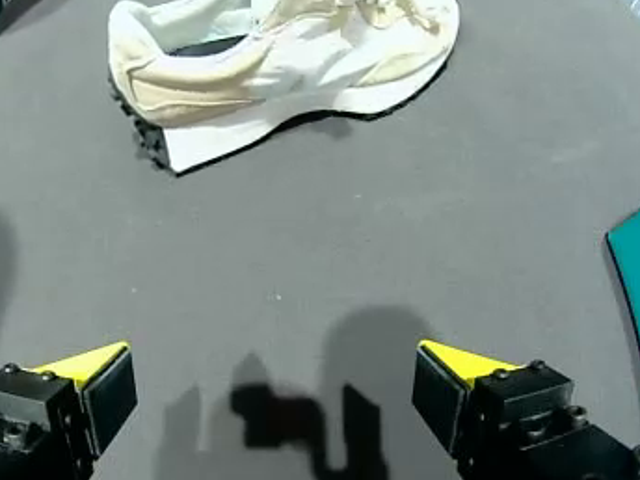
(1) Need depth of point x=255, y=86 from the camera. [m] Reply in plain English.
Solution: The camera sees point x=255, y=86 at a depth of 0.245 m.
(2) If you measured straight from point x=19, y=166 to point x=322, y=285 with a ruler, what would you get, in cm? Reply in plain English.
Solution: From point x=19, y=166 to point x=322, y=285 it is 28.9 cm.
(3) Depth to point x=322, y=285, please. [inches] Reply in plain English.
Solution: The z-distance from the camera to point x=322, y=285 is 9.8 in.
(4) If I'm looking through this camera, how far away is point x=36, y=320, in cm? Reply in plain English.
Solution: From where the picture was taken, point x=36, y=320 is about 23.0 cm away.
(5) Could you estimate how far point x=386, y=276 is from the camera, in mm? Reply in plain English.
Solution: The z-distance from the camera to point x=386, y=276 is 251 mm.
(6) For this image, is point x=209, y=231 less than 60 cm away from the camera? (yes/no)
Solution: yes
